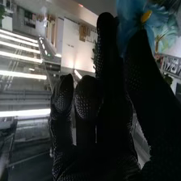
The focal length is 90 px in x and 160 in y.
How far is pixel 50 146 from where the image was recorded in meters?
2.657

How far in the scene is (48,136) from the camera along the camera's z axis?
2.819 m

